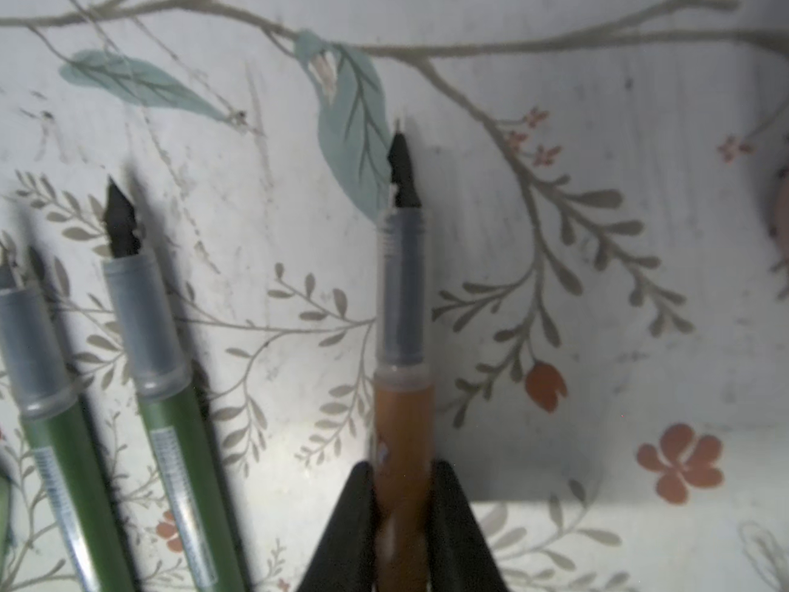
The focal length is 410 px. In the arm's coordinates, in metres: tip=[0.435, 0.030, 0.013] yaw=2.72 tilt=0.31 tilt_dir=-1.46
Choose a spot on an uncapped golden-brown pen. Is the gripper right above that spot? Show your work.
Uncapped golden-brown pen: pixel (404, 395)
Where the gripper would land: (409, 487)
Gap right in the picture: about 0.000 m
Gap up in the picture: about 0.029 m
Picture right, in the arm's axes = (cos(yaw), sin(yaw)) = (cos(2.72), sin(2.72)) = (-0.912, 0.409)
Picture up, in the arm's axes = (-sin(yaw), cos(yaw)) = (-0.409, -0.912)
Move = gap right * picture right + gap up * picture up = 0.000 * (-0.912, 0.409) + 0.029 * (-0.409, -0.912) = (-0.012, -0.026) m
Goal = tip + move = (0.435, 0.030) + (-0.012, -0.026) = (0.423, 0.004) m
Length of the move = sqrt((-0.012)^2 + (-0.026)^2) = 0.029 m
Lined up (within 0.02 m)? 0.029 >= 0.02, so no
